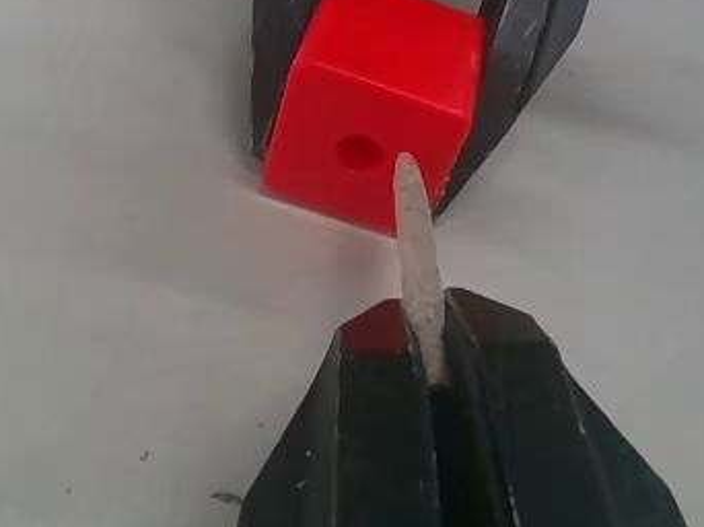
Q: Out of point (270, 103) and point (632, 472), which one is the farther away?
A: point (270, 103)
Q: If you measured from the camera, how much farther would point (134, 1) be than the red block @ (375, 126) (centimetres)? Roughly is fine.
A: 4
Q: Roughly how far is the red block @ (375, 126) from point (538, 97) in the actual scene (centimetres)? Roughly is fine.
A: 7
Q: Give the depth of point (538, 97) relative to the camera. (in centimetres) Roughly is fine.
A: 18
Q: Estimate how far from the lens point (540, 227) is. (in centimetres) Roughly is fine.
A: 15
